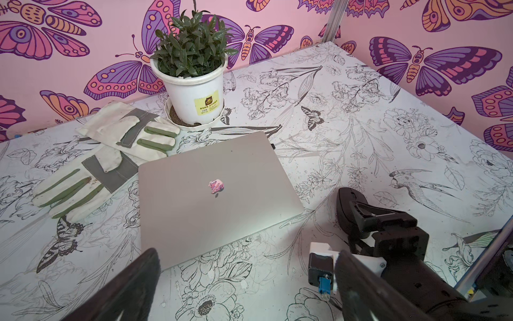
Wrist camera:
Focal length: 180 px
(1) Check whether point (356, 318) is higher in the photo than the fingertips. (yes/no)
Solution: no
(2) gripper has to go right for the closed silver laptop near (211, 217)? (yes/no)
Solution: no
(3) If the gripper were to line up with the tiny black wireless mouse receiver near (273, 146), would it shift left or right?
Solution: right
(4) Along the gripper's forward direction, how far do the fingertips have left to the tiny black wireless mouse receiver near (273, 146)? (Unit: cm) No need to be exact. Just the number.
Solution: 35
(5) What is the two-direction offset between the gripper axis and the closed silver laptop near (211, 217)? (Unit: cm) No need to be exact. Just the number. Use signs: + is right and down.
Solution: [-7, 17]
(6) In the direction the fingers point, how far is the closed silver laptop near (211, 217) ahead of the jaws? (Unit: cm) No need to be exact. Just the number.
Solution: 20
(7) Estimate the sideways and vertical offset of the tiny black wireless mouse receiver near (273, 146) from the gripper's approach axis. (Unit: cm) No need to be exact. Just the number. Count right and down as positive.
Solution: [6, 9]
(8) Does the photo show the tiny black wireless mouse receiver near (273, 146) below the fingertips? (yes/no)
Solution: no
